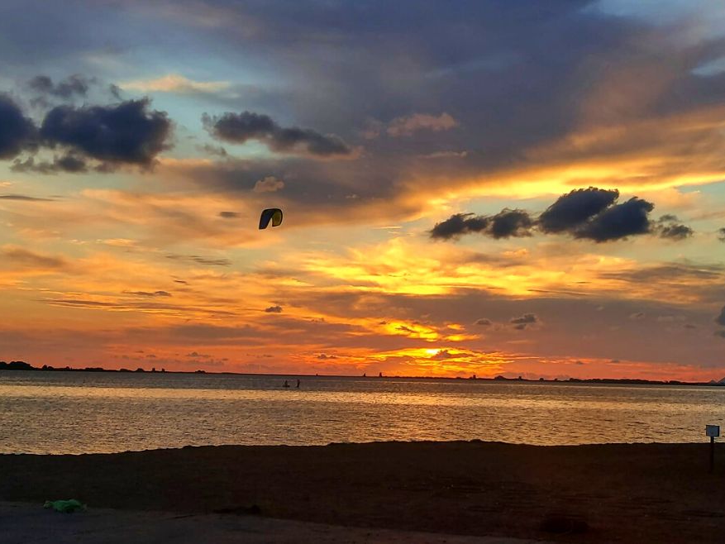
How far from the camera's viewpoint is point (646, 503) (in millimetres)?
20589

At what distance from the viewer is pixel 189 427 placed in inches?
2462

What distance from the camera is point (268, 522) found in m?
15.0

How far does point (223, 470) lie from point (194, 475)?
175cm

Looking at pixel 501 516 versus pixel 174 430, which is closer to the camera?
pixel 501 516

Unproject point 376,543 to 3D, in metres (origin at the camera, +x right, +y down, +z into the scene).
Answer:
(0.23, 4.47, 13.22)

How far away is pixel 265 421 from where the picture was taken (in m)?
73.3

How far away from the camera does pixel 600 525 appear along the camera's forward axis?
16991 mm

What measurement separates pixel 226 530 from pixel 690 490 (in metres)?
15.1

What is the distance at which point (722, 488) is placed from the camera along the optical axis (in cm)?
2370

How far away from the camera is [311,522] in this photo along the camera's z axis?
16.5 meters

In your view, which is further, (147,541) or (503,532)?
(503,532)

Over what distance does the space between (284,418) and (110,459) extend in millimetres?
50260

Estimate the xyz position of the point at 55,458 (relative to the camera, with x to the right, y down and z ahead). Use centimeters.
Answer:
(-1081, 658, 2833)

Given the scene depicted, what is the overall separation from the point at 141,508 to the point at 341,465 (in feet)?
33.3

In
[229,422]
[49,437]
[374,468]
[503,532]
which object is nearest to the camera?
[503,532]

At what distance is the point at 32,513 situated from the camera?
1512cm

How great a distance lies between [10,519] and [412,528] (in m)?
7.69

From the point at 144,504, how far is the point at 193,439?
33111 millimetres

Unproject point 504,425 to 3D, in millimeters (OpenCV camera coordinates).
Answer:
(13378, 14446, 75706)

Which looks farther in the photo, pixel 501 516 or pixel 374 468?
pixel 374 468

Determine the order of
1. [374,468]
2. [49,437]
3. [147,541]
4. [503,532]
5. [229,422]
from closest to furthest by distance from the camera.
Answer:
[147,541] < [503,532] < [374,468] < [49,437] < [229,422]

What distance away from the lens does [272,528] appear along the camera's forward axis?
1436 centimetres
